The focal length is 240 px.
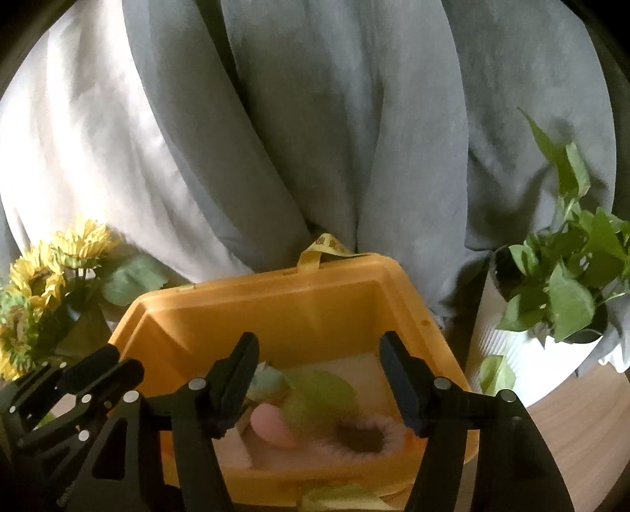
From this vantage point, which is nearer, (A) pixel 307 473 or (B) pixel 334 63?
(A) pixel 307 473

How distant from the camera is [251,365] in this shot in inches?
3.90

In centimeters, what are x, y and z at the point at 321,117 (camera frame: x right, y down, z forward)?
(0.2, -13.3, 17.9)

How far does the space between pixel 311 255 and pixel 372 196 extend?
0.075 metres

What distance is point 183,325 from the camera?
23.7cm

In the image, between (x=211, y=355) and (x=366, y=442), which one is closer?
(x=366, y=442)

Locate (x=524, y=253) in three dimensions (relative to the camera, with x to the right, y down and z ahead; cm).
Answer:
(17.2, -1.5, 14.9)

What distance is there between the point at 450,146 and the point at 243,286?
21.8 centimetres

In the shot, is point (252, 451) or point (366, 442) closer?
point (366, 442)

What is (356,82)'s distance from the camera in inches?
7.09

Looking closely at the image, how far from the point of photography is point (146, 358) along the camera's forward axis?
19.8 cm

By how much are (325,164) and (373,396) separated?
24.1cm

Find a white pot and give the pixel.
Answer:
(525,362)

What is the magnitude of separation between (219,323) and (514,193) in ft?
1.174

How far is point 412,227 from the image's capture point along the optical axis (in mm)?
202

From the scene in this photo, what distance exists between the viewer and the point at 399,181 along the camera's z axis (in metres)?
0.173

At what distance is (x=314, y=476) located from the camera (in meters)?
0.083

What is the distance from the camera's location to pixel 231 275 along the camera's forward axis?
32.3cm

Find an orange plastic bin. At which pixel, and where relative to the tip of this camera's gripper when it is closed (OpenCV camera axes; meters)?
[276,284], offset (-0.041, -0.025, 0.094)
